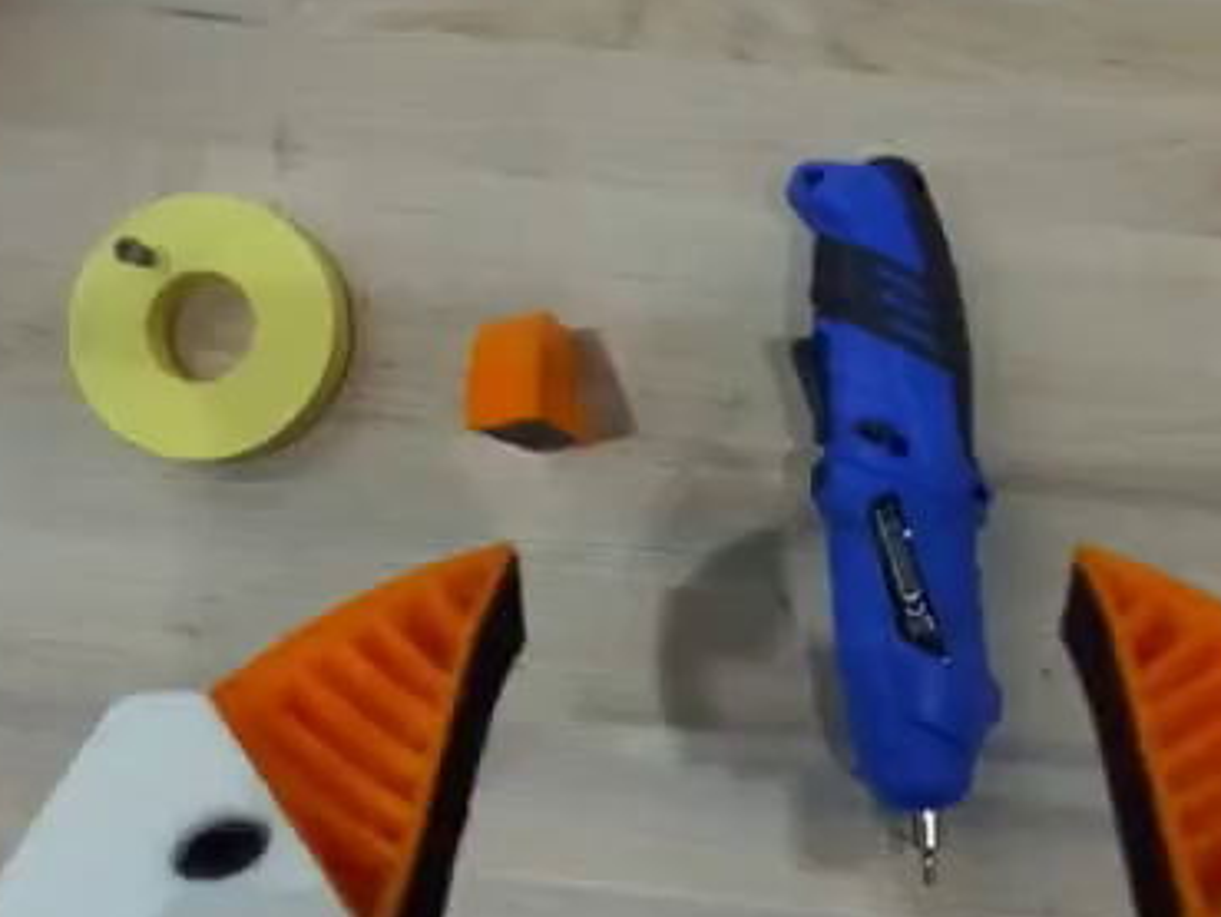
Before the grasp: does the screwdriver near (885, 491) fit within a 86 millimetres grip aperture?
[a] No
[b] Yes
b
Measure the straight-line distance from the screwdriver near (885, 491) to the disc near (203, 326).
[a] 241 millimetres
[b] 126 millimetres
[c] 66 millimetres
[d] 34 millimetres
a
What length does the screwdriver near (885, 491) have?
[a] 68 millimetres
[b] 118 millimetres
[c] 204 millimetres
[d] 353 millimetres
c
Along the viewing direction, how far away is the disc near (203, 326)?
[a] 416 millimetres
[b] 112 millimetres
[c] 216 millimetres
a
